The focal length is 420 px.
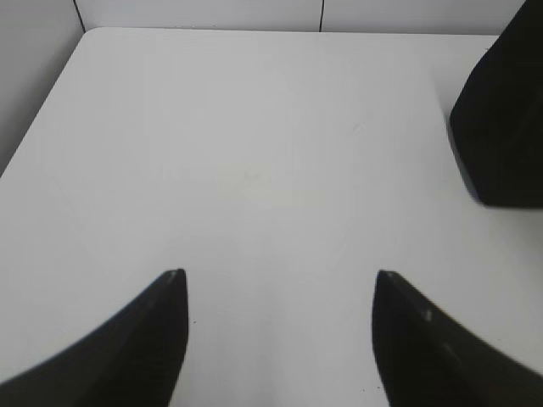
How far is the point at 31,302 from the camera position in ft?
1.100

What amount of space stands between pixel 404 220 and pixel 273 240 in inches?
5.03

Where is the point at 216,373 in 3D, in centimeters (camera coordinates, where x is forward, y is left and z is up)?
(30.1, 3.9, -13.2)

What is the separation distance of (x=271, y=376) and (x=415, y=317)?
237 millimetres

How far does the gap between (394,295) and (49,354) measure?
29.8cm

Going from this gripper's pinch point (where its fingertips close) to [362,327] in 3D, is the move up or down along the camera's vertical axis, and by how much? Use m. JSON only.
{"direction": "down", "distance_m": 0.076}

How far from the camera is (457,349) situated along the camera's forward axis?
0.257 ft

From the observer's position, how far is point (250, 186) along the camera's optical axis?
42.4 cm

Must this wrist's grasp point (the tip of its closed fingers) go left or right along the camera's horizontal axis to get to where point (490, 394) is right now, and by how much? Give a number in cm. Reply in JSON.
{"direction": "right", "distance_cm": 3.1}

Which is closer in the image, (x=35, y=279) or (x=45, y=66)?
(x=35, y=279)

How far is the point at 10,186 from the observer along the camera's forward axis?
418 mm

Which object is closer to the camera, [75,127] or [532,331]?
[532,331]

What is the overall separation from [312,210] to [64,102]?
338mm

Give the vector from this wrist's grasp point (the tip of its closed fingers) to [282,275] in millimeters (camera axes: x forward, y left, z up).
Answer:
(235, -7, -41)

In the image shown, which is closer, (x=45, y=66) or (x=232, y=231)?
(x=232, y=231)

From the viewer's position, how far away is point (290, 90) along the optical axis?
543 mm

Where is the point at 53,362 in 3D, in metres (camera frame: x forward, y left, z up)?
(0.074, 0.038, -0.030)

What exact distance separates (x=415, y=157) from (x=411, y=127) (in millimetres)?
52

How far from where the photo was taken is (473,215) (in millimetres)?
406

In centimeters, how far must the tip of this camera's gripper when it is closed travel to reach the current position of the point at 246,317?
22.1

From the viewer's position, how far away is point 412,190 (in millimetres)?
427

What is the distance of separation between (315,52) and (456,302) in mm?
404

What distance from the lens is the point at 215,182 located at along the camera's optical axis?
0.427 metres

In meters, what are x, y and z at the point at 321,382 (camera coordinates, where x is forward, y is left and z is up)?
(0.298, -0.036, -0.137)

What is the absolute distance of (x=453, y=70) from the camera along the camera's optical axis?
0.584 meters
